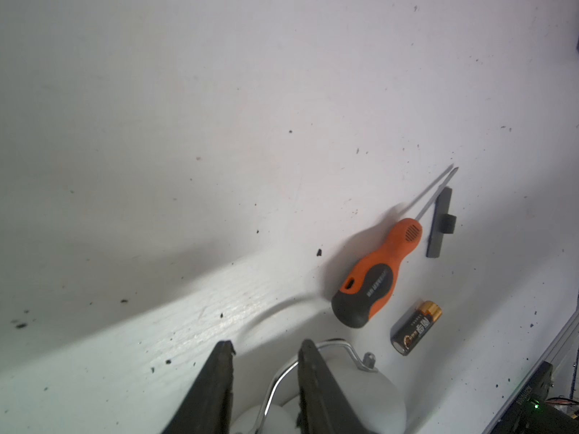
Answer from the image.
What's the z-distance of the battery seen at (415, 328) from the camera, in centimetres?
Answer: roughly 20.7 centimetres
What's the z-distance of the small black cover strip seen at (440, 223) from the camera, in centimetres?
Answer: roughly 21.7 centimetres
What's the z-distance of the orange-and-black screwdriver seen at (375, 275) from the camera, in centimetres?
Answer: roughly 14.5 centimetres
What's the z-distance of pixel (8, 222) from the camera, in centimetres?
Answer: roughly 7.3 centimetres
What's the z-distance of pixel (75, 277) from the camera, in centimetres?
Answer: roughly 8.5 centimetres
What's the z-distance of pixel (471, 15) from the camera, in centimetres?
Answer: roughly 19.9 centimetres
